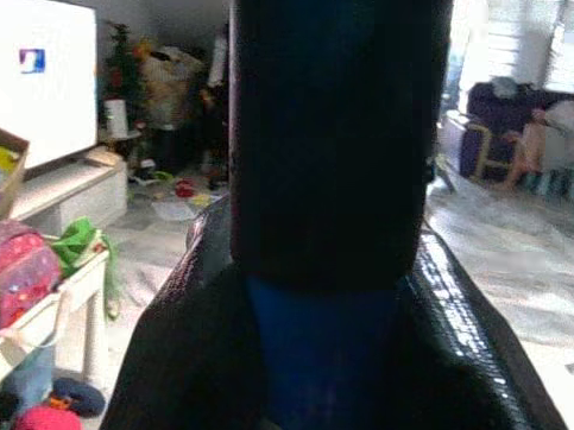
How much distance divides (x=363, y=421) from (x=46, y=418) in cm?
126.8

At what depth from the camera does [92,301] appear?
1199 millimetres

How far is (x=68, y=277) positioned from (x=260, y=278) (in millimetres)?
1133

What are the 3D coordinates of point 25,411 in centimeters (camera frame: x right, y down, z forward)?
(-61.0, 45.8, 112.0)

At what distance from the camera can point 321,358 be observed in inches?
2.53

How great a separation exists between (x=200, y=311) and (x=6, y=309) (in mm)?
983

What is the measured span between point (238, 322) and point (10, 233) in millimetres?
1041

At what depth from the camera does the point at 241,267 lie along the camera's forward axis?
0.063 meters

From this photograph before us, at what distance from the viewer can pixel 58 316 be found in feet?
3.368

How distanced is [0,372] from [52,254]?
25.1cm

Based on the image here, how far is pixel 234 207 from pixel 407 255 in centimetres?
2.3

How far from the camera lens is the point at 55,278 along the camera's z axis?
1016 mm

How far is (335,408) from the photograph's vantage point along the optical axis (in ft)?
0.223

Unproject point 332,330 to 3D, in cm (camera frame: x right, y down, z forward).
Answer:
(0.6, 1.5, 6.3)

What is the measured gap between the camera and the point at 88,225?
1242 mm

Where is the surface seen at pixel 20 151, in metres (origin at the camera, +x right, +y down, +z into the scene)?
(-0.645, -0.154, 1.129)

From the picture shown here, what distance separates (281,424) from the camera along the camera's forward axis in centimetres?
6.8

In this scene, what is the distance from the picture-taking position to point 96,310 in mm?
1222
